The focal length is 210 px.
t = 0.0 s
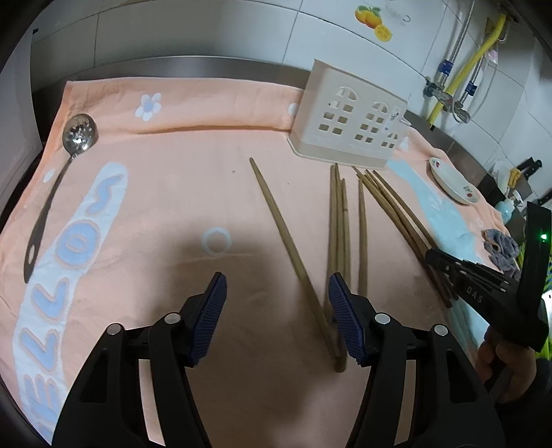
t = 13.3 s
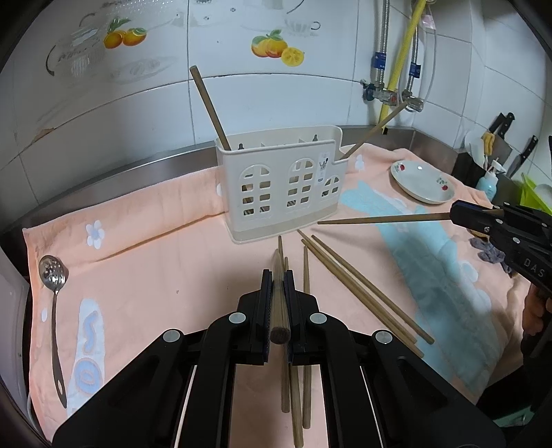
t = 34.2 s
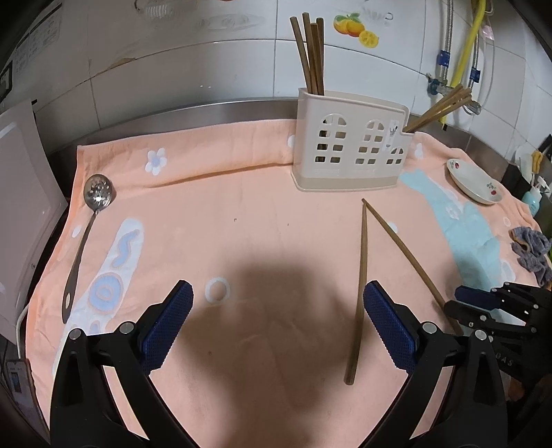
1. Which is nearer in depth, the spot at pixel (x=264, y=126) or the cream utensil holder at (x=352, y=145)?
the cream utensil holder at (x=352, y=145)
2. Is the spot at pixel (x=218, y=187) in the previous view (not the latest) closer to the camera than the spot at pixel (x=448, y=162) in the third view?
yes
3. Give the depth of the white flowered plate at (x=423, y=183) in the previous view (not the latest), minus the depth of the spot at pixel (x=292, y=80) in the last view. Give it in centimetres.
15.6 centimetres
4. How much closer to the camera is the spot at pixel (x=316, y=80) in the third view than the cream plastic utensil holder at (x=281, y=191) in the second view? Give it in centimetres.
7.7 centimetres
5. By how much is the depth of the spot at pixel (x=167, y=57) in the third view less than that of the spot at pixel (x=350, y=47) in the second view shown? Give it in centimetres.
8.0 centimetres
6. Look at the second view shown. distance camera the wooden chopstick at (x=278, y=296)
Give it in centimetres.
about 9.3 centimetres
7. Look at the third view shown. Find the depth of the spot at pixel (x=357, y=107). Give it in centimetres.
about 22.3 centimetres
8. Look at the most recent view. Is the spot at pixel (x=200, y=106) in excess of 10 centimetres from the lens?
yes
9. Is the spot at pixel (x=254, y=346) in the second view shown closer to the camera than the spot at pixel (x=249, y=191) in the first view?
yes
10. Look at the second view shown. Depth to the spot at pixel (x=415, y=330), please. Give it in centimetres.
about 19.8 centimetres
